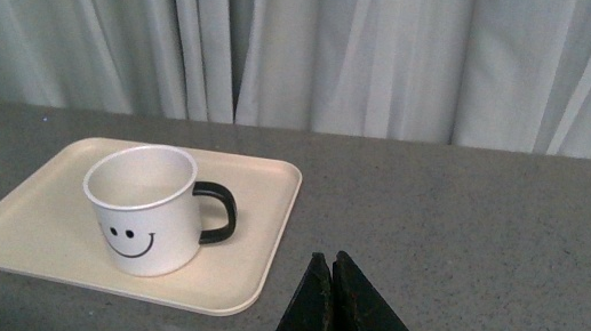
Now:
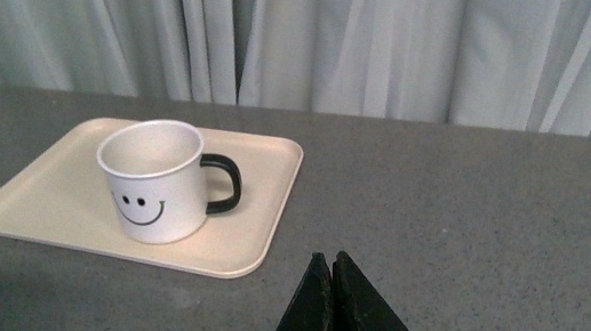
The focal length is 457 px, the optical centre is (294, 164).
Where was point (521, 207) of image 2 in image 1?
[530, 236]
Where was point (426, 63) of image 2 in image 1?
[430, 82]
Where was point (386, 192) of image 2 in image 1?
[389, 219]
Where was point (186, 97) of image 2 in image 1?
[182, 115]
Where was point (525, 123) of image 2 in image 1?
[532, 145]
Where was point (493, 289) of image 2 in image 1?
[503, 328]
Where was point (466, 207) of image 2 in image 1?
[473, 236]
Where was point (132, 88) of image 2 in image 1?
[126, 106]
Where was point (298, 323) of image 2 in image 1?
on the gripper
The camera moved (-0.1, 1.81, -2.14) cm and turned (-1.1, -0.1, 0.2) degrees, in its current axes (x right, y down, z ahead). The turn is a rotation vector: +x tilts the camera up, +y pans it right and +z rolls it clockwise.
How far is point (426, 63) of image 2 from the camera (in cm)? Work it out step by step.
Same point in image 1: (430, 82)
Lens distortion: small
Corrected for the turn = (430, 82) rotated by (1.1, 0.1, -0.2) degrees = (431, 72)
Parallax in y = 72 - 63 = 9 px, too small to triangulate
Depth ≈ 60.6 cm
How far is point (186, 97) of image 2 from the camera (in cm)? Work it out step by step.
Same point in image 1: (182, 115)
Lens distortion: small
Corrected for the turn = (182, 115) rotated by (1.1, 0.1, -0.2) degrees = (182, 107)
Parallax in y = 107 - 97 = 10 px
Pixels from centre = 107 - 164 = -57 px
Depth = (focal length * move down - pixels from centre * move ahead) / parallax = (457 * 1.81 - (-57) * (-2.14)) / 10 = (827.17 - 121.98) / 10 = 705.19 / 10 = 70.5 cm
